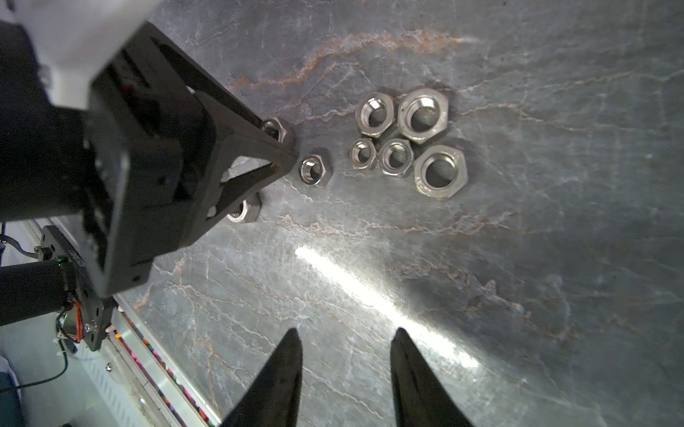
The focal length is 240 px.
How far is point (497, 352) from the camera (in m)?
0.12
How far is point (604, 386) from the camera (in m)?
0.10
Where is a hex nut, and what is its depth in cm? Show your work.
Pixel: (376, 100)
Endpoints: (375, 92), (375, 137)
Size in the image = 137 - 92 = 45 px
True size ≈ 2.5 cm
Depth = focal length · true size / size in the image = 240 · 2.5 / 45 = 13.3 cm
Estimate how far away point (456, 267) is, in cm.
12.2
